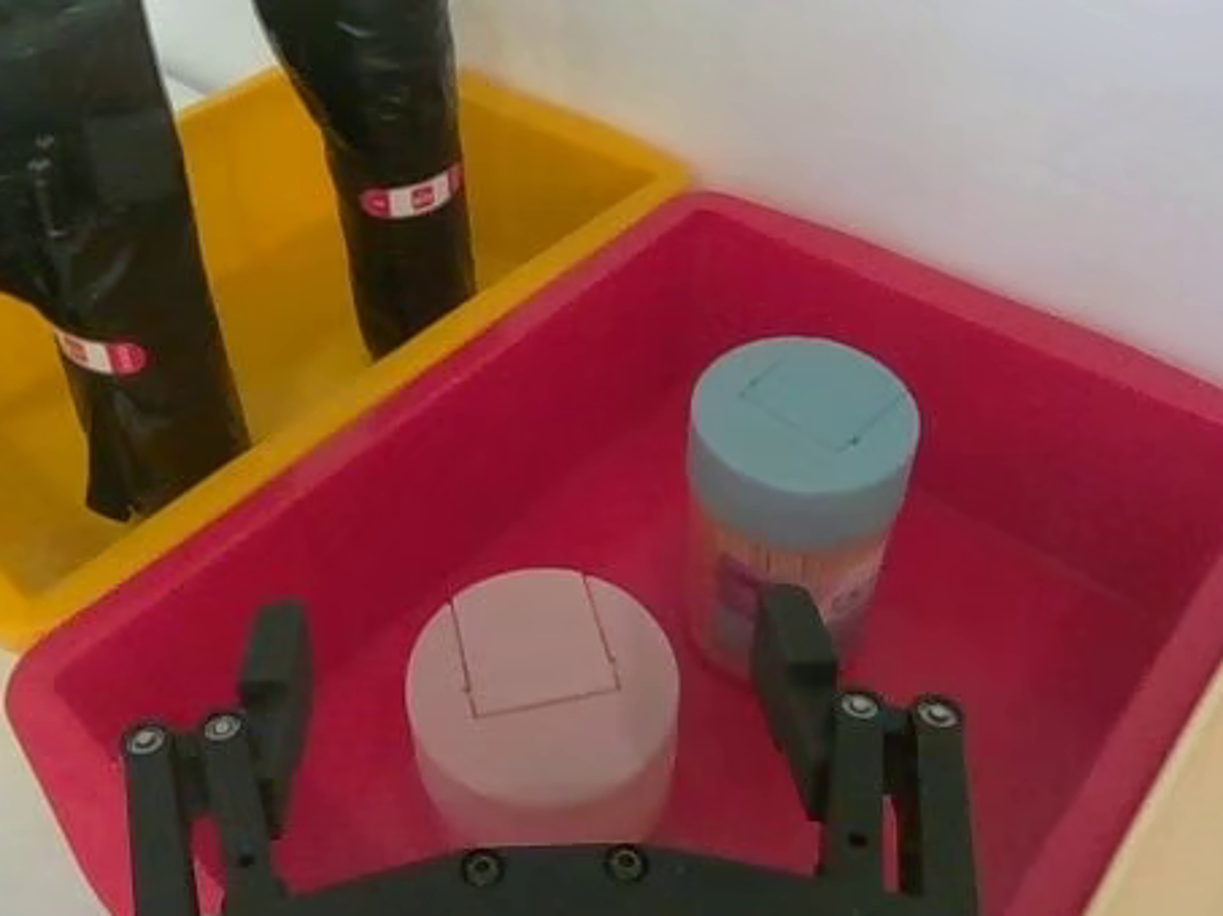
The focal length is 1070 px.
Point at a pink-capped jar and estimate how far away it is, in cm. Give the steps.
Pixel: (538, 714)
Edge pixels: (406, 705), (678, 705)
Span in the image = 678 − 406 = 272 px
Physical span ≈ 4.7 cm
Distance from the camera = focal length × physical span ÷ span in the image = 1070 × 4.7 ÷ 272 = 18.5 cm
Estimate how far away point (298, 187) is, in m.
0.43
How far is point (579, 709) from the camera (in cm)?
18.1
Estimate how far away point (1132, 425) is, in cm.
25.5
